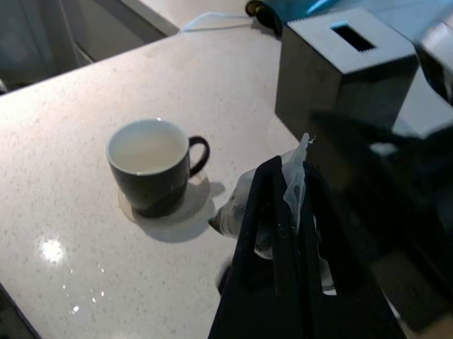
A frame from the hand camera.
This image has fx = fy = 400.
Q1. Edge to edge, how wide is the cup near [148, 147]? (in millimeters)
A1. 98 millimeters

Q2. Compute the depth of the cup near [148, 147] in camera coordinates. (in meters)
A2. 0.450 meters

